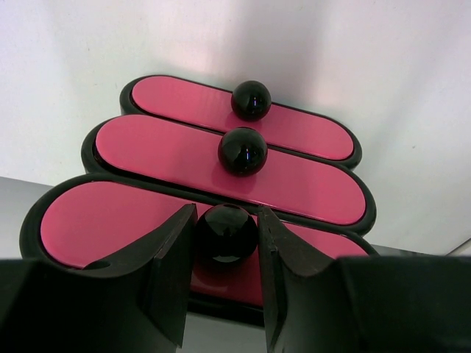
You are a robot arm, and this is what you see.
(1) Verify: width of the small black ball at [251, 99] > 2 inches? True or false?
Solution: False.
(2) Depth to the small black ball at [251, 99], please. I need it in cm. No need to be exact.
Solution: 21 centimeters.
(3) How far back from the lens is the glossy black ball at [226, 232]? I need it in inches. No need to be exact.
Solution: 5 inches.
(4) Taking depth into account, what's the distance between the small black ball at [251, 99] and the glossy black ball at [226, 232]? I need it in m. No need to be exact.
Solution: 0.11 meters.
